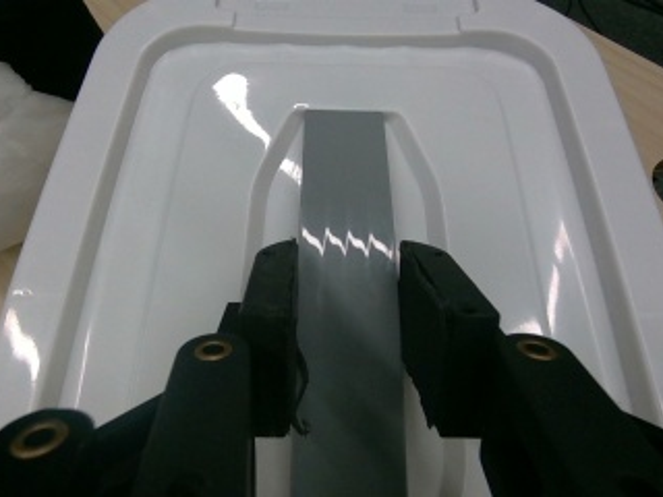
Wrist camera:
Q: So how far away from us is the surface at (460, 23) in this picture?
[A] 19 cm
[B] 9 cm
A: [A]
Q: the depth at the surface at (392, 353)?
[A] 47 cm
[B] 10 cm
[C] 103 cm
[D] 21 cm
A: [B]
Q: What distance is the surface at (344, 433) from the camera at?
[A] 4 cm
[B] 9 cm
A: [B]
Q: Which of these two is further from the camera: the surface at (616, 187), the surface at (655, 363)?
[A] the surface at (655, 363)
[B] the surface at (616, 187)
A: [B]
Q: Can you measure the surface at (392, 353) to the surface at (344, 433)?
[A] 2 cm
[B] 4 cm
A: [A]
